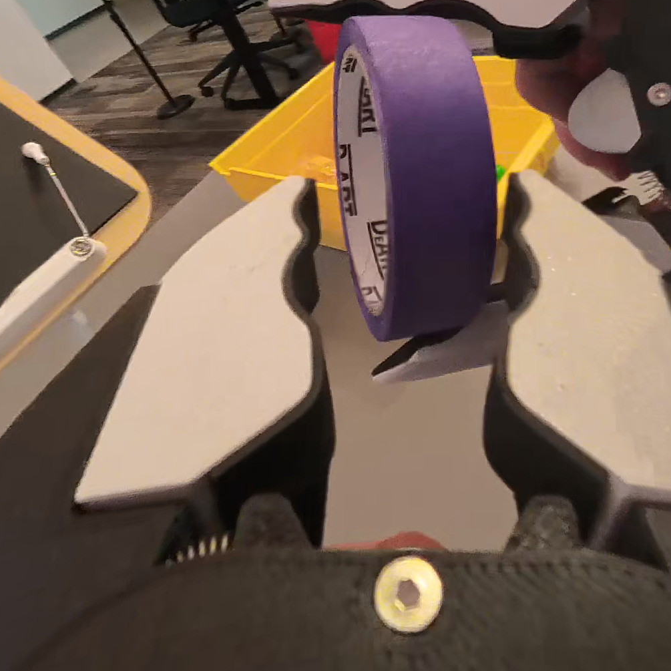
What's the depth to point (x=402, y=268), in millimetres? It's about 123mm away.
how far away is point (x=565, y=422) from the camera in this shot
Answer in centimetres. About 6.9cm from the camera.
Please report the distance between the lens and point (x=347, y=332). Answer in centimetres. It's 46.7cm away.
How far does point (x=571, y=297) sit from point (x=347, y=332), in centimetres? That's roughly 38.4cm.
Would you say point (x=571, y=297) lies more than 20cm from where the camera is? no
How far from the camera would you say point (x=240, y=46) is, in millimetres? Maybe 2415mm.
